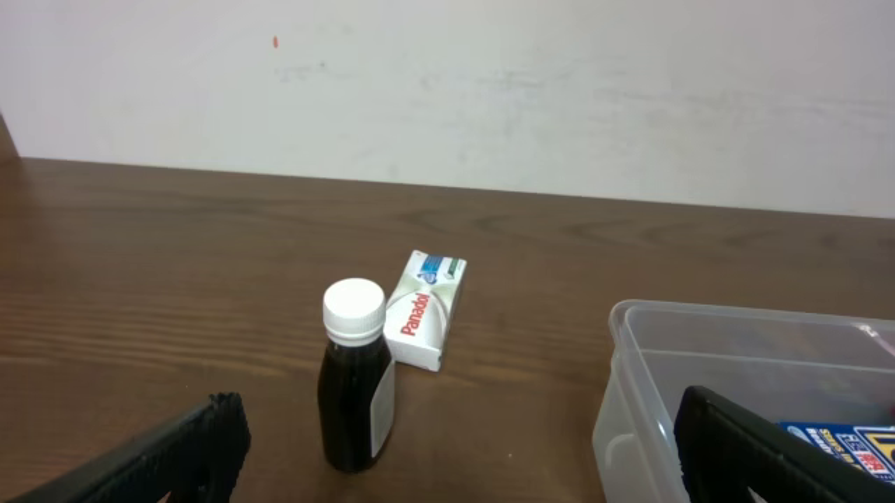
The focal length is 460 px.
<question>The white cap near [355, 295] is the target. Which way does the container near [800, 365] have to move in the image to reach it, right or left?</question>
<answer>left</answer>
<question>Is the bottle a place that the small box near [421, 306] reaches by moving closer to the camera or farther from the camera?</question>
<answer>closer</answer>
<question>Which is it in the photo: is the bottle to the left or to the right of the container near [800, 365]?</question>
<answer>left</answer>
